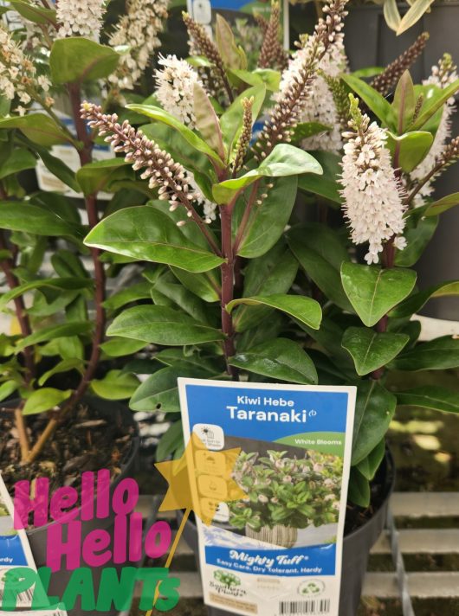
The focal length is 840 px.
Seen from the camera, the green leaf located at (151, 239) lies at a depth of 42.9 cm.
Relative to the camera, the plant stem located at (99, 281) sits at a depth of 54.1 cm.
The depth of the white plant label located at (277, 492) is 46.3 cm.
